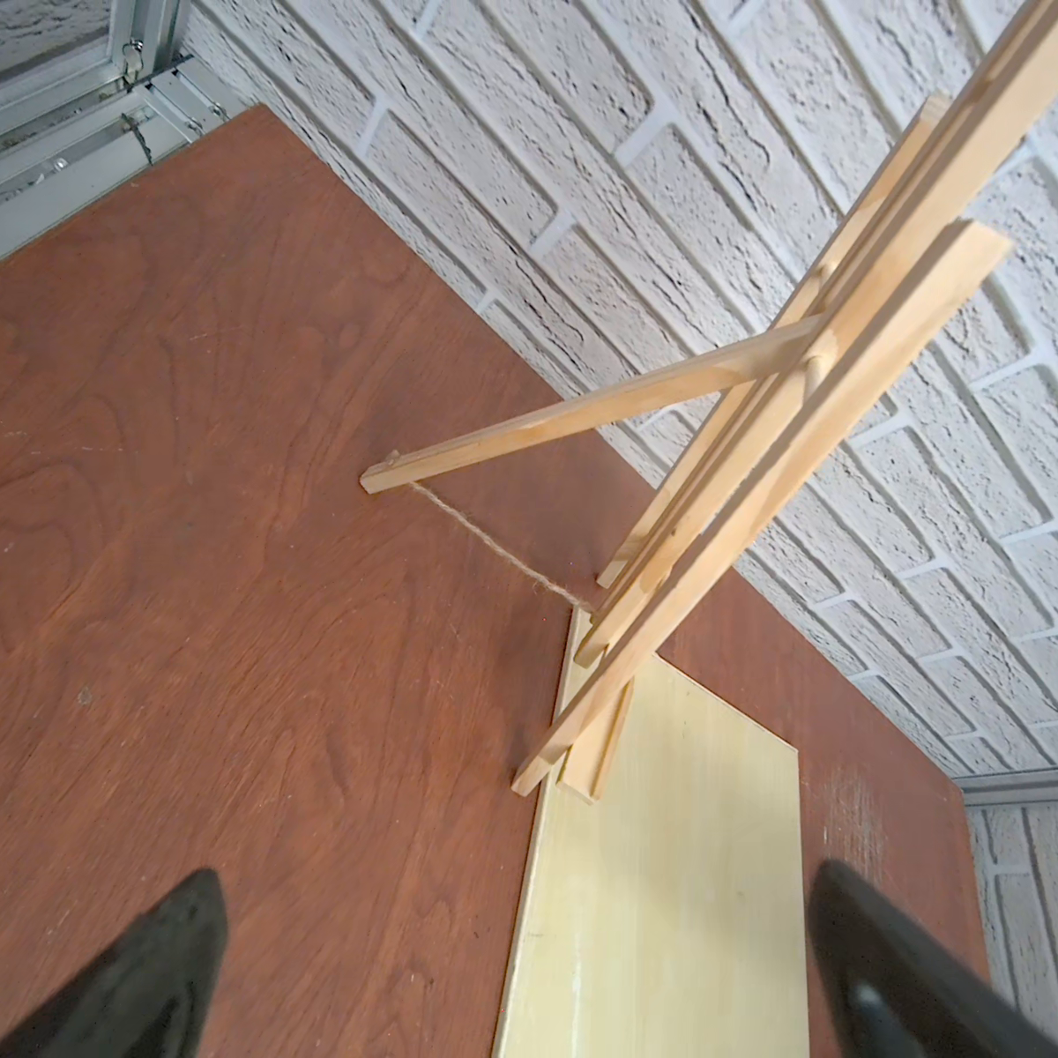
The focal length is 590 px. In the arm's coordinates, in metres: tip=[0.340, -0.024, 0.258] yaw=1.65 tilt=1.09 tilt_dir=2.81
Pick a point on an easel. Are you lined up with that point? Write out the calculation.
Easel: at (803, 376)
Where the gripper would land, going straight down: (193, 877)
Error right in the picture ≈ 0.130 m
Error up in the picture ≈ 0.162 m
Picture right, in the arm's axes = (cos(yaw), sin(yaw)) = (cos(1.65), sin(1.65)) = (-0.079, 0.997)
Picture up, in the arm's axes = (-sin(yaw), cos(yaw)) = (-0.997, -0.079)
Move = error right · picture right + error up · picture up = 0.130 · (-0.079, 0.997) + 0.162 · (-0.997, -0.079) = (-0.172, 0.117) m
New position = tip + move = (0.340, -0.024) + (-0.172, 0.117) = (0.168, 0.093) m
Distance to move = √((-0.172)² + 0.117²) = 0.208 m
Lined up (within 0.02 m)? 0.208 ≥ 0.02, so no
